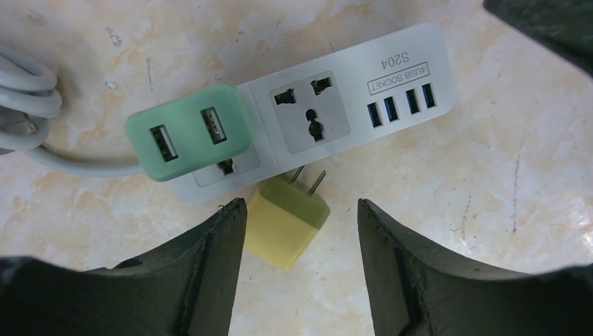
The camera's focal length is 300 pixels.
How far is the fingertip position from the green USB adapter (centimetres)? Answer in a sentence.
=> The straight-line distance between the gripper tips and the green USB adapter is 6.7 centimeters.
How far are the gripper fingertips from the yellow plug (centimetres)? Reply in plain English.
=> Straight-line range from the fingertips to the yellow plug: 2.0 centimeters.
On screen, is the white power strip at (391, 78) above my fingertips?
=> Yes.
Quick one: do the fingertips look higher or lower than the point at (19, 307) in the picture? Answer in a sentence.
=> The fingertips are higher in the picture.
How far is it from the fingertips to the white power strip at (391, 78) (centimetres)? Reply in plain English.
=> Straight-line range from the fingertips to the white power strip: 8.0 centimeters.
